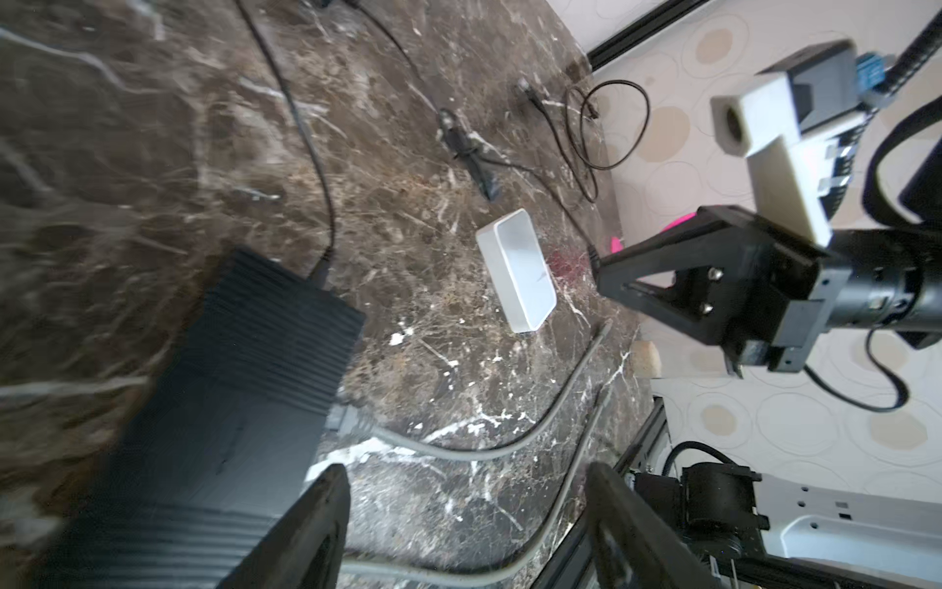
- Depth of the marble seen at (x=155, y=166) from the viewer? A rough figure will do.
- 14 centimetres
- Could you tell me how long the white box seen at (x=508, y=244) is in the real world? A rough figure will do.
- 10 centimetres
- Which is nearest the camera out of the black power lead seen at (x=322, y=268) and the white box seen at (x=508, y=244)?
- the black power lead
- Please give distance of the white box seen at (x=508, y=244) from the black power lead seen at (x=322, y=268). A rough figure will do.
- 18 centimetres
